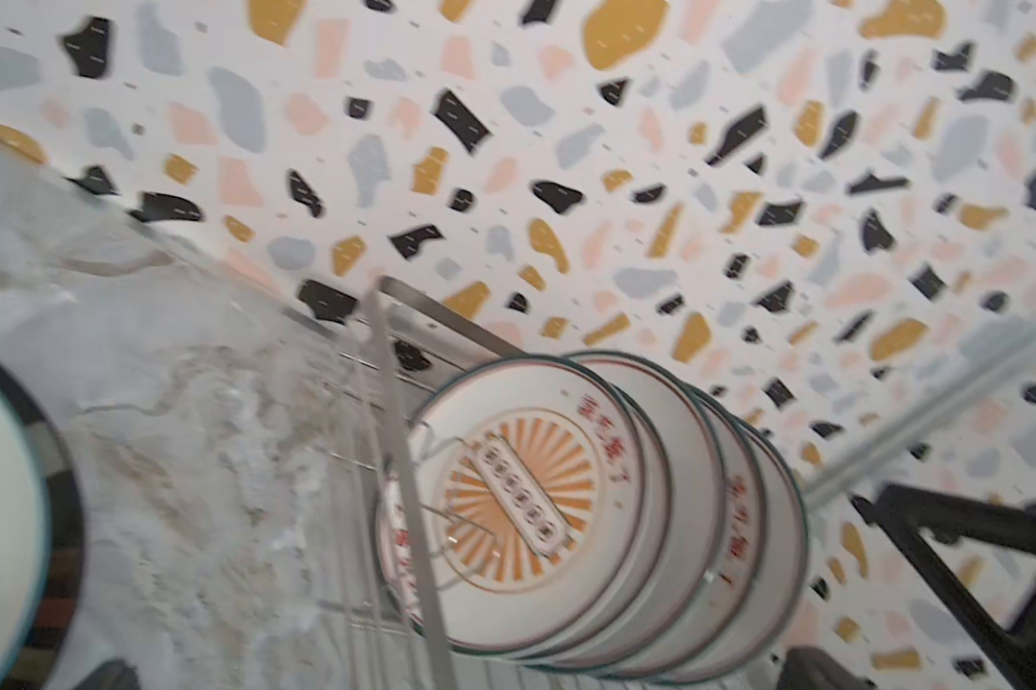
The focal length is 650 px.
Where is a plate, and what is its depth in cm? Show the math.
Pixel: (523, 444)
Edges: (509, 358), (560, 630)
Apparent span = sqrt((560 - 509)^2 + (630 - 358)^2) = 277 px
Real span: about 16.5 cm
Depth = focal length * real span / apparent span = 650 * 16.5 / 277 = 38.7 cm
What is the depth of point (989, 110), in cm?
57.8
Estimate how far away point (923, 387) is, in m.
0.800
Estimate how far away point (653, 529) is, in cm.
35.9
